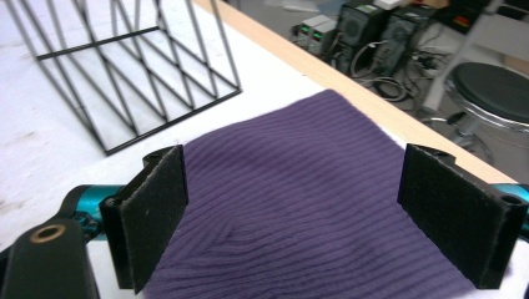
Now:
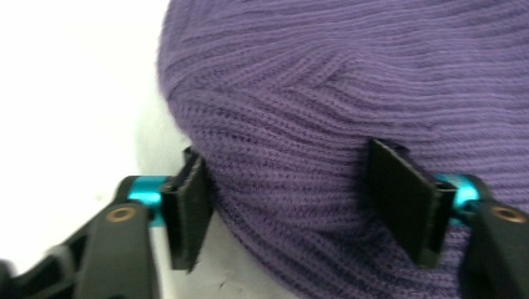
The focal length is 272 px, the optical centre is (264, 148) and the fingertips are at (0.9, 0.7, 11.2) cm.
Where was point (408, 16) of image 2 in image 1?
[266, 185]
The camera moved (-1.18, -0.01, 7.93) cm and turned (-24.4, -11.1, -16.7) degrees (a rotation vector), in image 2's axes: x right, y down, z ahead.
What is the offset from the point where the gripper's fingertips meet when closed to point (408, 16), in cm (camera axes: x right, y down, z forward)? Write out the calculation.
In image 1: (266, 185)
Lens distortion: small
Without the rotation = (266, 185) rotated by (24.4, 11.1, 16.7) degrees = (327, 75)
Disparity in x = 327 − 408 = -81 px
Pixels from centre = 327 − 264 = 63 px
Depth = (focal length × move right − pixels from centre × move ahead) / disparity = (272 × (-1.18) − 63 × 7.93) / (-81) = (-320.96 − 499.59) / (-81) = -820.55 / (-81) = 10.1 cm
Right of the camera = (x − centre x) × depth / focal length = (408 − 264) × 10.1 / 272 = 5.3 cm
Down from the camera = (y − centre y) × depth / focal length = (16 − 148) × 10.1 / 272 = -4.9 cm
From the fingertips = (right, down, depth) − fingertips = (5.3, -4.9, 10.1) − (0.9, 0.7, 11.2) = (4.4, -5.6, -1.1) cm
Would the fingertips close on that exact spot? no
